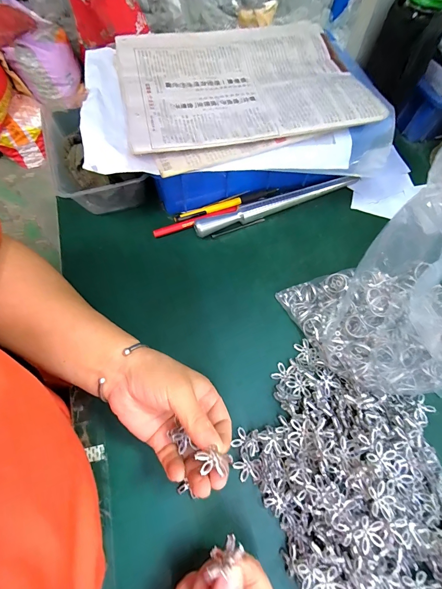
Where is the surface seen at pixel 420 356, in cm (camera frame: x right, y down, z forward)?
(17.9, 5.6, 26.7)

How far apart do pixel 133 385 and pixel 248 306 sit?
160 mm

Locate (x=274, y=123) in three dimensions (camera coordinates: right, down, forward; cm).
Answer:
(5.7, -18.2, 31.7)

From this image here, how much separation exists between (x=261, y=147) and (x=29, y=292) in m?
0.264

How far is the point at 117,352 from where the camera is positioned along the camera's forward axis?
0.258 meters

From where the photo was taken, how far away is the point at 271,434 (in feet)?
0.907

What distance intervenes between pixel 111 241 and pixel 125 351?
169 millimetres

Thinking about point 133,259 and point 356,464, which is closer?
point 356,464

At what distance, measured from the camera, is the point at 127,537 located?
0.257 m

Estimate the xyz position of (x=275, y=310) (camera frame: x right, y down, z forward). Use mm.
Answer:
(63, 19, 343)

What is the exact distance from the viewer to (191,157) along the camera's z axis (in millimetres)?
305

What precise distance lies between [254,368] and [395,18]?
16.64 inches

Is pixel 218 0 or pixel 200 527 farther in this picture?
pixel 218 0

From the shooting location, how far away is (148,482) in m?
0.272

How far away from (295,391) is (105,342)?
192 millimetres

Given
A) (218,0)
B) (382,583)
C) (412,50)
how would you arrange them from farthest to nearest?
(218,0) → (412,50) → (382,583)

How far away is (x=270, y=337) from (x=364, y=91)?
29.9 cm

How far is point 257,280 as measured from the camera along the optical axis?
356mm

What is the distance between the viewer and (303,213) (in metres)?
0.394

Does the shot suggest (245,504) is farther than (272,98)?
No

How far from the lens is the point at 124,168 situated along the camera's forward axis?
11.66 inches

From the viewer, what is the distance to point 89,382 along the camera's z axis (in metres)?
0.256

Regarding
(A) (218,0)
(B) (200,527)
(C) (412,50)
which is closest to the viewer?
(B) (200,527)
